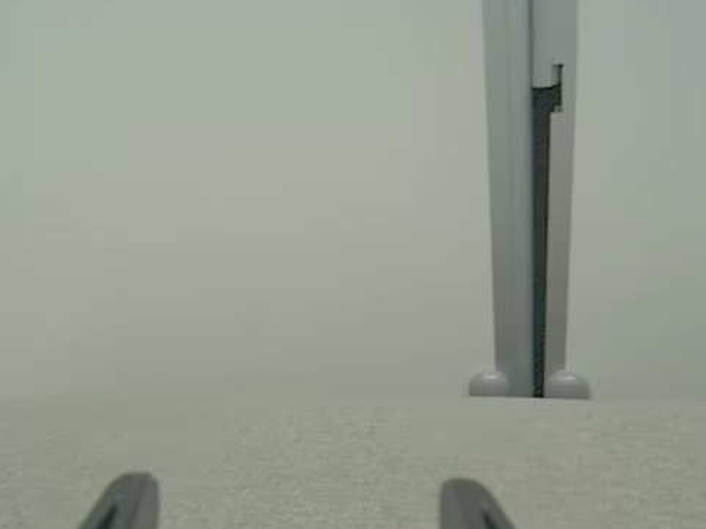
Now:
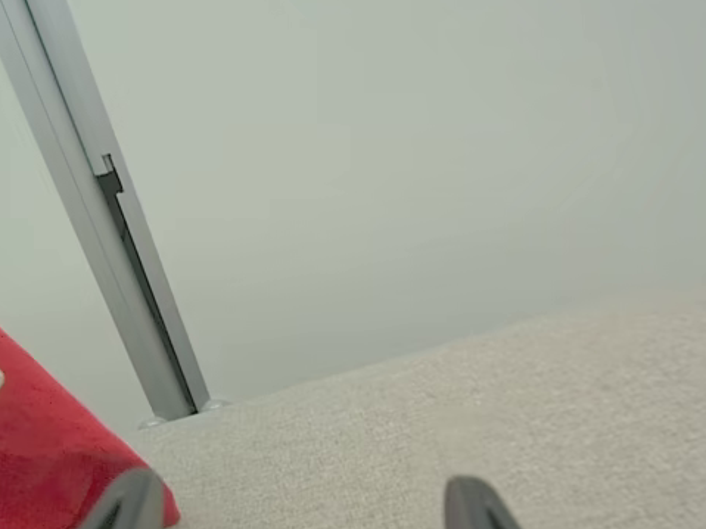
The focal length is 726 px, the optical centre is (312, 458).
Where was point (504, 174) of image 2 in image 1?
out of view
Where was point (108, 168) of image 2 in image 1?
[553, 81]
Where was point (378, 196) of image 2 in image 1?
out of view
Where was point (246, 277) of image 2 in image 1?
[667, 242]
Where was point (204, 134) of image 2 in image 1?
[685, 62]
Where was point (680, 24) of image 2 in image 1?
out of view
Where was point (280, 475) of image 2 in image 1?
out of view
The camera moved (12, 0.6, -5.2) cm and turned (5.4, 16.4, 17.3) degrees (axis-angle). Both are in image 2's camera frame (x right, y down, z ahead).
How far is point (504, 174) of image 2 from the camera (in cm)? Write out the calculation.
In image 1: out of view, so can't triangulate
Estimated depth ≈ 66.7 cm
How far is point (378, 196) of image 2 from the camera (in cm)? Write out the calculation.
In image 1: out of view, so can't triangulate
Estimated depth ≈ 67.5 cm
